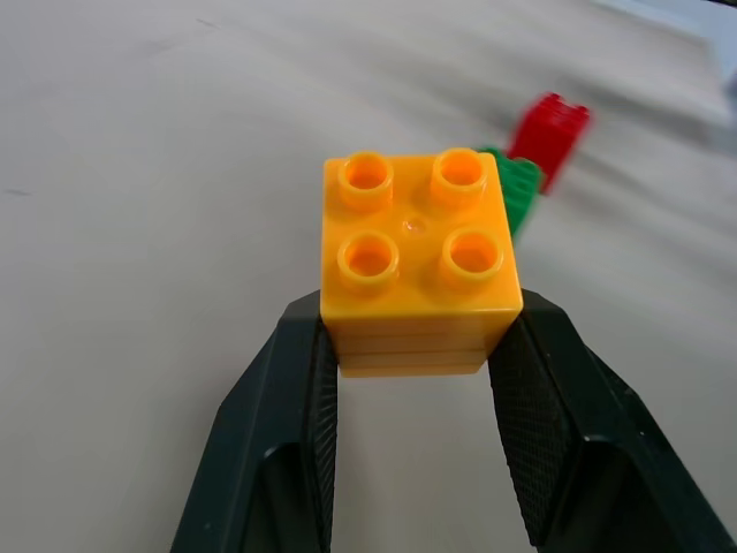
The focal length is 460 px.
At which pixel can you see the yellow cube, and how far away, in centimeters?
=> x=417, y=263, 8 centimetres
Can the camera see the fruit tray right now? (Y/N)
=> N.
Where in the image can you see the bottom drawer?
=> Not in the image.
